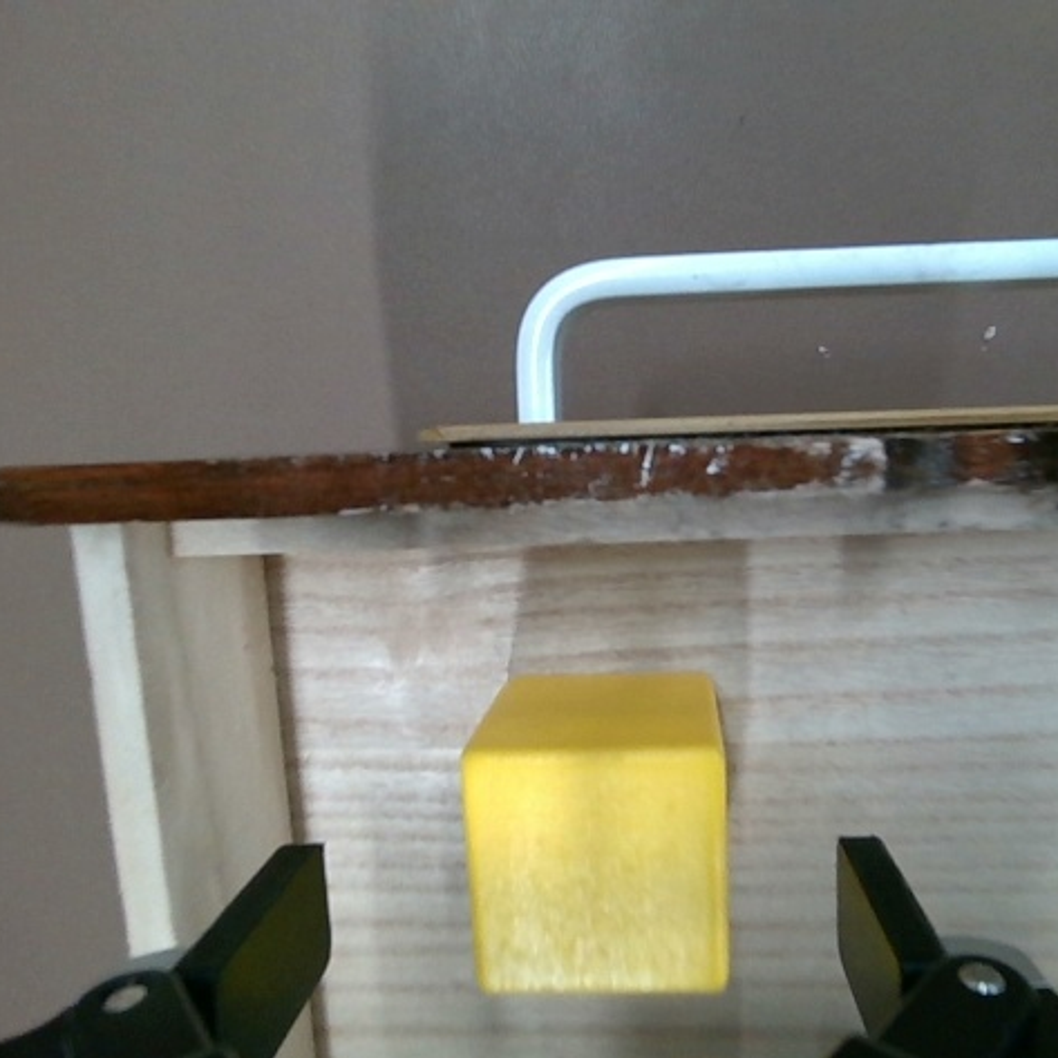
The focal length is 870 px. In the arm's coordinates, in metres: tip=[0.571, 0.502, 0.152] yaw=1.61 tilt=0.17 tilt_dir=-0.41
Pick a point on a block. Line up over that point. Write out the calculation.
Block: pixel (598, 833)
Going straight down, the gripper lands at: (583, 855)
Gap right in the picture ≈ 0.004 m
Gap up in the picture ≈ 0.009 m
Picture right, in the arm's axes = (cos(yaw), sin(yaw)) = (cos(1.61), sin(1.61)) = (-0.039, 0.999)
Picture up, in the arm's axes = (-sin(yaw), cos(yaw)) = (-0.999, -0.039)
Move = gap right × picture right + gap up × picture up = 0.004 × (-0.039, 0.999) + 0.009 × (-0.999, -0.039) = (-0.009, 0.004) m
Target = tip + move = (0.571, 0.502) + (-0.009, 0.004) = (0.562, 0.506) m
Length of the move = √((-0.009)² + 0.004²) = 0.010 m
Lined up to begin with (within 0.02 m)? 0.010 < 0.02, so yes
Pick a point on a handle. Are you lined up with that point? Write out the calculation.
Handle: pixel (927, 265)
Going straight down, the gripper lands at: (583, 855)
Gap right in the picture ≈ 0.063 m
Gap up in the picture ≈ 0.108 m
Picture right, in the arm's axes = (cos(yaw), sin(yaw)) = (cos(1.61), sin(1.61)) = (-0.039, 0.999)
Picture up, in the arm's axes = (-sin(yaw), cos(yaw)) = (-0.999, -0.039)
Move = gap right × picture right + gap up × picture up = 0.063 × (-0.039, 0.999) + 0.108 × (-0.999, -0.039) = (-0.110, 0.059) m
Target = tip + move = (0.571, 0.502) + (-0.110, 0.059) = (0.461, 0.561) m
Length of the move = √((-0.110)² + 0.059²) = 0.125 m
Lined up (within 0.02 m)? 0.125 ≥ 0.02, so no
